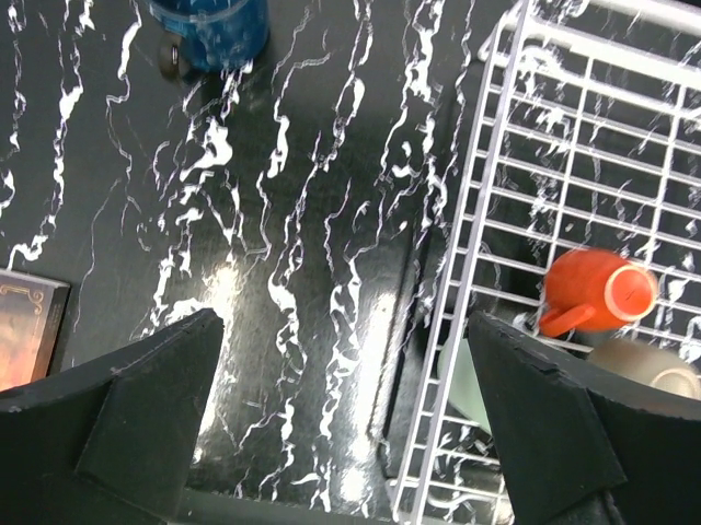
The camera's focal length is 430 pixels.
1. On which side of the dark blue mug at <217, 35>, left or right as the camera sees it, should a brace go so it doesn't tip when the gripper pulls it sideways?
Right.
2. Would the orange-red mug at <597, 292> survive a crop that discards everything to the left of the gripper?
Yes.
3. Which of the orange-red mug at <597, 292> or the dark blue mug at <217, 35> would come nearer the other if slid rightward in the camera's view?
The dark blue mug.
4. If the dish rack at <585, 148> were shoved to the left across the picture, would it head toward the middle or the edge?
The middle.
